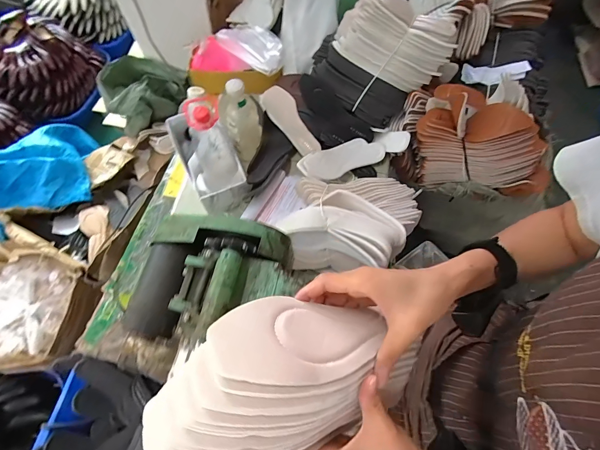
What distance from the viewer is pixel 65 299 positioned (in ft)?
3.53

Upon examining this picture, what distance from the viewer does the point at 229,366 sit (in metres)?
0.23

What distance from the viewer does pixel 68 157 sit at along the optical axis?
1237 mm

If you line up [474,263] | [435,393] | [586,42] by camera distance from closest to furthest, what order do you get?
[474,263] → [435,393] → [586,42]

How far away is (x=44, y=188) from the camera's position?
1.15m

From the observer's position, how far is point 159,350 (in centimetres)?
68.4

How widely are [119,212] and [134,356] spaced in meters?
0.75

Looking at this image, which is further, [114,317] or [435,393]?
[114,317]

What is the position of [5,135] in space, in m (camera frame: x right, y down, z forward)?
(-1.239, -0.375, 1.365)

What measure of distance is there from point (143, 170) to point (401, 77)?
3.589 feet

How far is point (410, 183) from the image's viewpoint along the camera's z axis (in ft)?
3.19

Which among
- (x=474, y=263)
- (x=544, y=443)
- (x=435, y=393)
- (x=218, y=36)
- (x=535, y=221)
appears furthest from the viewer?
(x=218, y=36)

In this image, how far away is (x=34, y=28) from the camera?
1532 millimetres

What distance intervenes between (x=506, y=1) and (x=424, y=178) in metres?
0.47

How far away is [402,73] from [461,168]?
0.27 meters

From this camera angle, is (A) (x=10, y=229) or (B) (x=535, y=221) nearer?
(B) (x=535, y=221)

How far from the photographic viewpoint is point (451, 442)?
1.120ft

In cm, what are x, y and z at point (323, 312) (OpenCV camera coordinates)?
(2.2, 8.3, 31.0)

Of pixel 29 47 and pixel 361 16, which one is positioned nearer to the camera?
pixel 361 16

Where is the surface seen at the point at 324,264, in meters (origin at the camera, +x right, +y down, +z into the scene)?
(0.055, 0.087, 0.717)

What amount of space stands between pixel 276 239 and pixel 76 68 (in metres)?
1.78

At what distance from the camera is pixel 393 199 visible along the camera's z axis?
29.95 inches

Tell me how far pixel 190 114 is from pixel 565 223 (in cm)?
57.3
